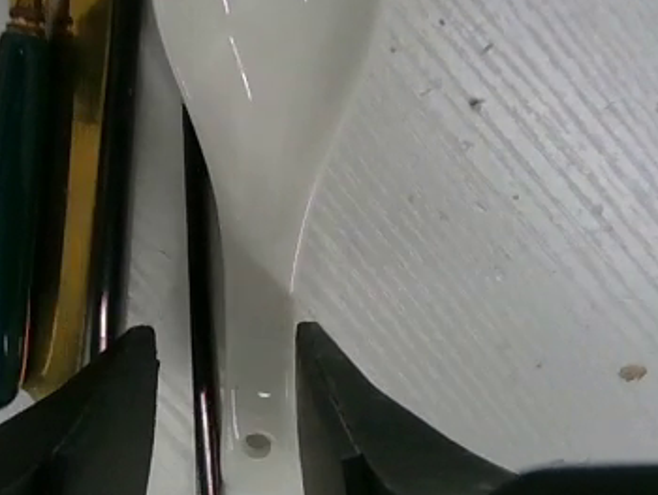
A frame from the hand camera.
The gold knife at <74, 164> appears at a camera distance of 152 mm.
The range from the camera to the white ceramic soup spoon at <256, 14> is 147 mm.
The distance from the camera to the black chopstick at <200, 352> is 166 mm.
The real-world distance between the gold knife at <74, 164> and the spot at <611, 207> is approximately 114 mm.
